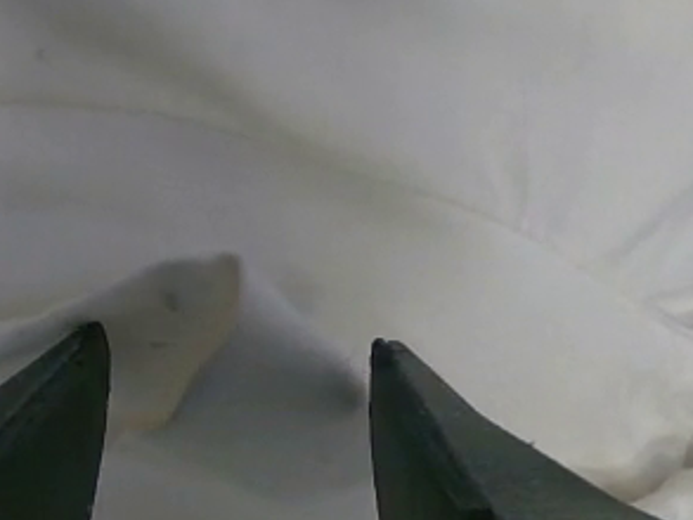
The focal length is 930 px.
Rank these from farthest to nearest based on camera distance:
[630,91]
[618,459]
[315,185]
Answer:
[618,459]
[630,91]
[315,185]

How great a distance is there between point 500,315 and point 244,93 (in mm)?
79

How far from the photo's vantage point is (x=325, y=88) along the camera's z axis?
0.592 feet

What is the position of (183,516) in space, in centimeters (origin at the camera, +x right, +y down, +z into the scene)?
(-3.4, 5.4, 19.2)

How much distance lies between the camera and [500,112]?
0.648 feet

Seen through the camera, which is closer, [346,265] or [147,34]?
[147,34]

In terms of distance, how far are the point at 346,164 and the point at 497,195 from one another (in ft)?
0.120

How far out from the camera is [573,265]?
21.4 centimetres

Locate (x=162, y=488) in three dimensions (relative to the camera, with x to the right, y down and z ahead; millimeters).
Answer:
(-38, 46, 187)

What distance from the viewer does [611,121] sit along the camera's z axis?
0.208 m

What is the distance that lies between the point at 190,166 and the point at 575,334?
0.101m

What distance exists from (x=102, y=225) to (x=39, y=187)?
0.54 inches

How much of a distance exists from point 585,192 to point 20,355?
0.126m

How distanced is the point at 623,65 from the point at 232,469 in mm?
120

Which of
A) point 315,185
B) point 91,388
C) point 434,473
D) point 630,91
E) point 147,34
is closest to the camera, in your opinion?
point 434,473

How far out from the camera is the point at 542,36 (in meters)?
0.196

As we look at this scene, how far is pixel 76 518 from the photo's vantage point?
0.415ft

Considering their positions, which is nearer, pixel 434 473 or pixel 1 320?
pixel 434 473

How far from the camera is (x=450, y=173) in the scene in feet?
0.649

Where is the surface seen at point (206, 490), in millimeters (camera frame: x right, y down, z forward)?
(-29, 48, 191)

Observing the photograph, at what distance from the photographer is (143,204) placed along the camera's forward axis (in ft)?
0.558

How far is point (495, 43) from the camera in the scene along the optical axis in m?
0.192

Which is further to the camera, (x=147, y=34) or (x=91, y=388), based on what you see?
(x=147, y=34)
